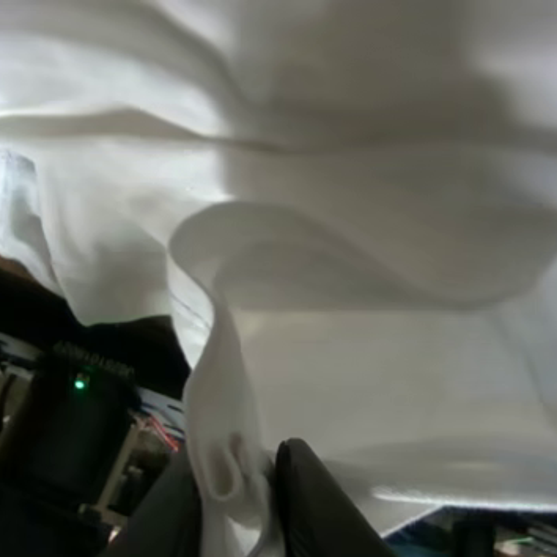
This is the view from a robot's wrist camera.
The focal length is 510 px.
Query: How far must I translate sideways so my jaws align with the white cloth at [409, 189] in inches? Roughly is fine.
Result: Right 2 in
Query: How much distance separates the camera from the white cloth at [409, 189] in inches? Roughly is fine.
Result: 6 in
